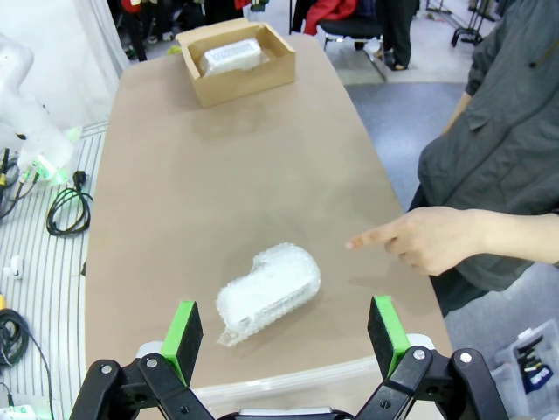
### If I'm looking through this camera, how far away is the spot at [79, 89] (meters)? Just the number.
1.634

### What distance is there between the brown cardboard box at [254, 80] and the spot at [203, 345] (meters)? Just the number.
0.574

